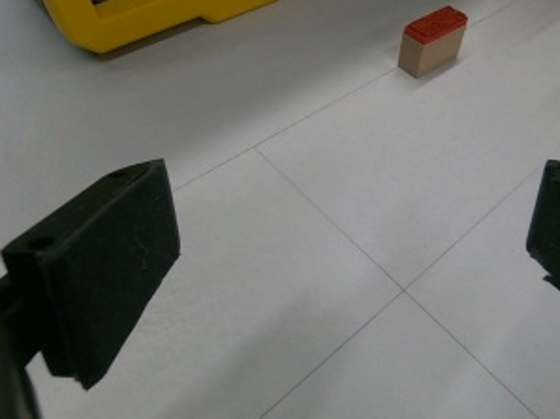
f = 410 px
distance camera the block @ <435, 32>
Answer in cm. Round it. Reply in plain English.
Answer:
The block @ <435, 32> is at a depth of 21 cm.
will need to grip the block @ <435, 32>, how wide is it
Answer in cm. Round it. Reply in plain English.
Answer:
To grasp the block @ <435, 32>, the gripper must open about 4 cm.
